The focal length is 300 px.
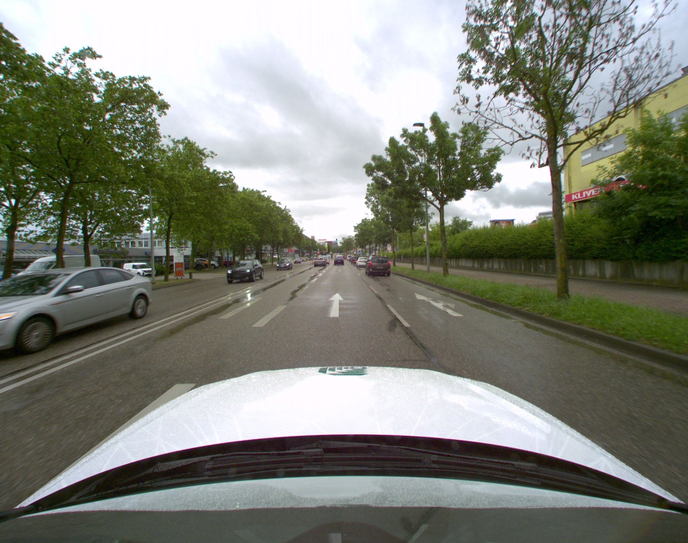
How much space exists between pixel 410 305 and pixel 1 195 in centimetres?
2579

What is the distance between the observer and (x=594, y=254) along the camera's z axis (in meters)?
13.2

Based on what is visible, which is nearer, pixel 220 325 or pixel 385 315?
pixel 220 325

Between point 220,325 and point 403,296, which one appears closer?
point 220,325

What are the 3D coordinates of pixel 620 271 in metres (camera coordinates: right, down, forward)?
(11.26, -0.02, 12.33)

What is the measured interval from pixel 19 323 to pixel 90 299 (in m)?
1.23

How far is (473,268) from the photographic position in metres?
25.3

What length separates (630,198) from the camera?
9925mm

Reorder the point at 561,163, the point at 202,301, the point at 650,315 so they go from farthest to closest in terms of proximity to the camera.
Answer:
the point at 202,301
the point at 561,163
the point at 650,315

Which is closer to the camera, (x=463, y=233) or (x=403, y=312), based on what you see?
(x=403, y=312)

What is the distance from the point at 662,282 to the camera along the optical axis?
10.8 meters

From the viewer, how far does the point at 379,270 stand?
23.1 metres

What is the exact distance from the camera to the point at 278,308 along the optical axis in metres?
9.11

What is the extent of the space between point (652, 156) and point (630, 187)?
3.63 feet

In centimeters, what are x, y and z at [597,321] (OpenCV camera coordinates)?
(494, 95, 594)

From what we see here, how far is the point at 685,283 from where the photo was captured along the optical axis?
10.1 m

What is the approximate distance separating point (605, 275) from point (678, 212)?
364 cm

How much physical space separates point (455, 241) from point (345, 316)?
24.5 metres

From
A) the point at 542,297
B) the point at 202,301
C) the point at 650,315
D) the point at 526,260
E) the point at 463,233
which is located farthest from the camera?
the point at 463,233

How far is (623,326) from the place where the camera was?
5423mm

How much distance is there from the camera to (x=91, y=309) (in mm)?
6399

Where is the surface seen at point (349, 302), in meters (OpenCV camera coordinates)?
(0.16, 1.02, 10.17)

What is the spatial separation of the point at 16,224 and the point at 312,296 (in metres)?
23.2
